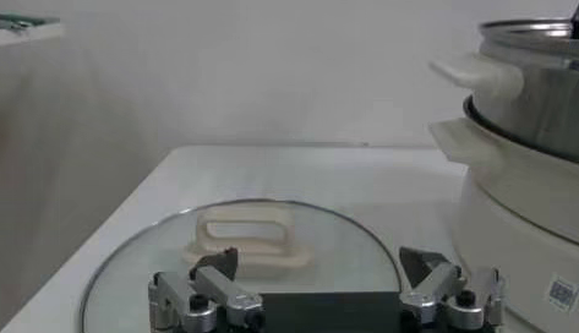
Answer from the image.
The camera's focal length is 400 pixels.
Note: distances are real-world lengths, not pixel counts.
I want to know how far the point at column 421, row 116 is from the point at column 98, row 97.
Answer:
approx. 54.4 cm
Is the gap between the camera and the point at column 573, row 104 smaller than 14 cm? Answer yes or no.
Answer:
no
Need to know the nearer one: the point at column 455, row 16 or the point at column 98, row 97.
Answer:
the point at column 455, row 16
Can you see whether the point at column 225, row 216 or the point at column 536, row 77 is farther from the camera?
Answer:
the point at column 225, row 216
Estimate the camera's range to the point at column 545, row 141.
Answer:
approx. 25.9 cm
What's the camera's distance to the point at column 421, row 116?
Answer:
approx. 65.8 cm
